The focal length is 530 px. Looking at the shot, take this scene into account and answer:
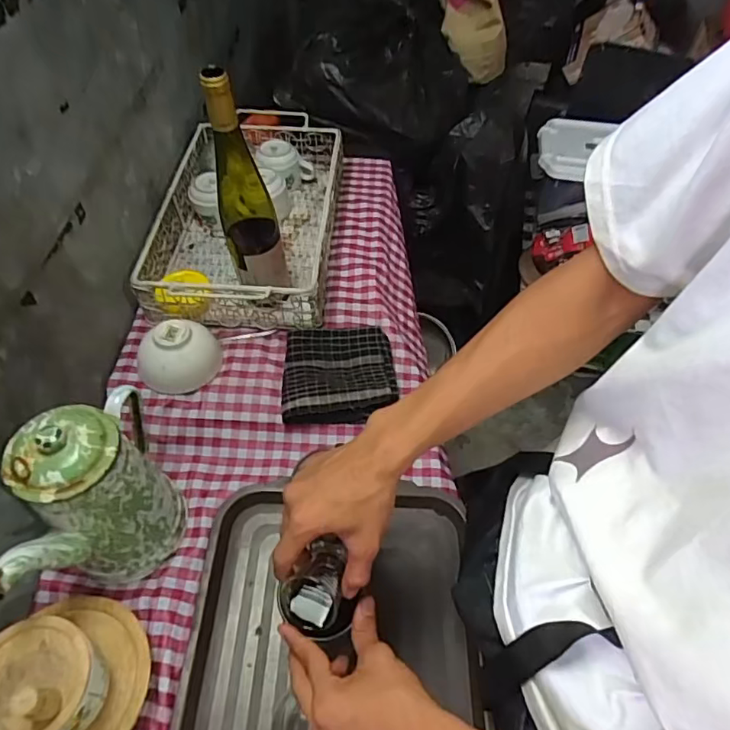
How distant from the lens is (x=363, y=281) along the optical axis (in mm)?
822

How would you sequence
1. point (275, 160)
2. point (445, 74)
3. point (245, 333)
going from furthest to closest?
point (445, 74) → point (275, 160) → point (245, 333)

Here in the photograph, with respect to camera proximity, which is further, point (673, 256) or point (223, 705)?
point (223, 705)

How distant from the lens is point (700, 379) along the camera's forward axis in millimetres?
286

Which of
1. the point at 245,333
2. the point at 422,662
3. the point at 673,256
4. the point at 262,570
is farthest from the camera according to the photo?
the point at 245,333

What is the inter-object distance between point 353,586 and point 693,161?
37.5 centimetres

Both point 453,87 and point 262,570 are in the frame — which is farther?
point 453,87

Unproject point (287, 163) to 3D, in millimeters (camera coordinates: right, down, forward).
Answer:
(-131, -341, 904)

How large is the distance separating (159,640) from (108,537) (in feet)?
0.402

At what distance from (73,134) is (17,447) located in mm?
351

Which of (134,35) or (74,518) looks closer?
(74,518)

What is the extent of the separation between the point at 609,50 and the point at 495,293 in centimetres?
69.9

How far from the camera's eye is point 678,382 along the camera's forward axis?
0.301 metres

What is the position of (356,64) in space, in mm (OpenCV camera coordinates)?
(-15, -557, 992)

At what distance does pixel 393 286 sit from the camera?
86.7 centimetres

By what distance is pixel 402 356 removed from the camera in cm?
76.7

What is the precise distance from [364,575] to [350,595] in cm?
2.7

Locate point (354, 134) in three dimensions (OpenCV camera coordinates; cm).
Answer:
(-1.9, -42.8, 99.4)

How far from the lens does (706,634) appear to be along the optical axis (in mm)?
252

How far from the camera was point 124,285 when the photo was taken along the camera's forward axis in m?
0.729

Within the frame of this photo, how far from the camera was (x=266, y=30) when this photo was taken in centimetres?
109.5

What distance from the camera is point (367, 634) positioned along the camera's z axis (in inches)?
16.71

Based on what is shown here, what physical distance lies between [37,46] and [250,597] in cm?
60.0
